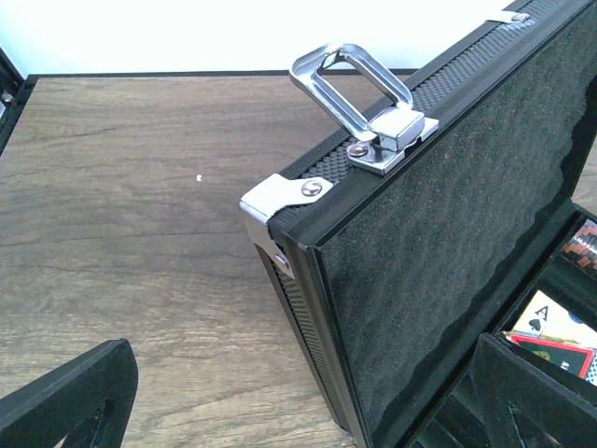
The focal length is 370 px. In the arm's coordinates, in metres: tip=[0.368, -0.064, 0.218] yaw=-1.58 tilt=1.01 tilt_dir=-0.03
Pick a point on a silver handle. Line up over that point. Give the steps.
Silver handle: pixel (305, 70)
Where the gripper would land: (295, 424)
Offset right in the picture ≈ -0.001 m
Offset up in the picture ≈ 0.070 m
Picture right, in the arm's axes = (cos(yaw), sin(yaw)) = (cos(-1.58), sin(-1.58)) = (-0.009, -1.000)
Picture up, in the arm's axes = (-sin(yaw), cos(yaw)) = (1.000, -0.009)
Move = offset right · picture right + offset up · picture up = -0.001 · (-0.009, -1.000) + 0.070 · (1.000, -0.009) = (0.070, 0.000) m
Target = tip + move = (0.368, -0.064) + (0.070, 0.000) = (0.438, -0.064) m
Length of the move = √(0.070² + 0.000²) = 0.070 m
Lined up before the move (within 0.02 m)? 0.070 ≥ 0.02, so no
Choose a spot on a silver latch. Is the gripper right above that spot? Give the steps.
Silver latch: pixel (398, 126)
Where the gripper would land: (295, 424)
Offset right in the picture ≈ 0.024 m
Offset up in the picture ≈ 0.051 m
Picture right, in the arm's axes = (cos(yaw), sin(yaw)) = (cos(-1.58), sin(-1.58)) = (-0.009, -1.000)
Picture up, in the arm's axes = (-sin(yaw), cos(yaw)) = (1.000, -0.009)
Move = offset right · picture right + offset up · picture up = 0.024 · (-0.009, -1.000) + 0.051 · (1.000, -0.009) = (0.051, -0.024) m
Target = tip + move = (0.368, -0.064) + (0.051, -0.024) = (0.419, -0.088) m
Length of the move = √(0.051² + (-0.024)²) = 0.056 m
Lined up (within 0.02 m)? 0.056 ≥ 0.02, so no
